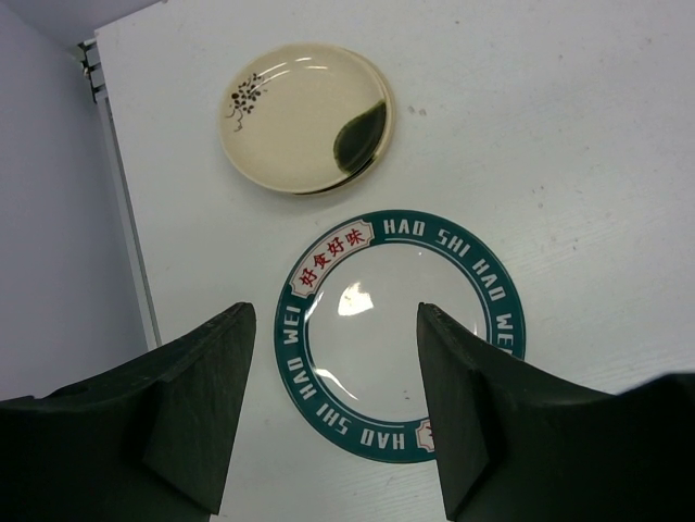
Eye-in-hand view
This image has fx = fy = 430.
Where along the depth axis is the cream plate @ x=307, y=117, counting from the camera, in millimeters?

390 millimeters

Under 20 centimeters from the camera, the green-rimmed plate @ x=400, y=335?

no

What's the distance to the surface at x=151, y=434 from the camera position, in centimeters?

7.4 centimeters

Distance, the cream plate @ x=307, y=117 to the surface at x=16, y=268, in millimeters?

271 millimeters

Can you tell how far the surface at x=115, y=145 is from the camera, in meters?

0.453 meters

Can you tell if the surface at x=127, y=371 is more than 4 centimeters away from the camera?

yes

